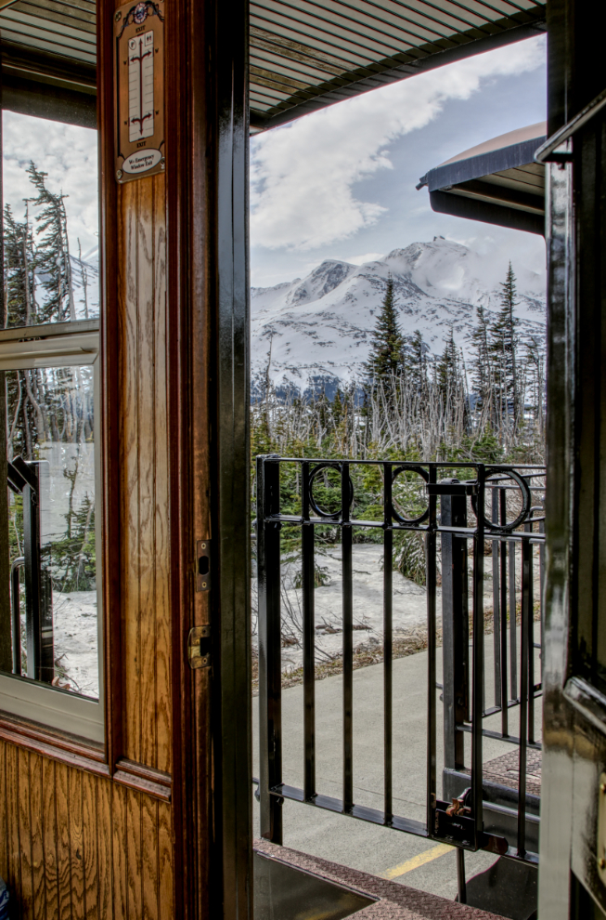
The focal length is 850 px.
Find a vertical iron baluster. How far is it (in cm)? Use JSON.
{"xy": [268, 642], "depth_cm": 215.2}
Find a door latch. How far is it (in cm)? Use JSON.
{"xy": [203, 565], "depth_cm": 142.2}
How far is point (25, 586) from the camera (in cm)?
178.2
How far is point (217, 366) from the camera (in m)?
1.43
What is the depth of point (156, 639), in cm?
146.7
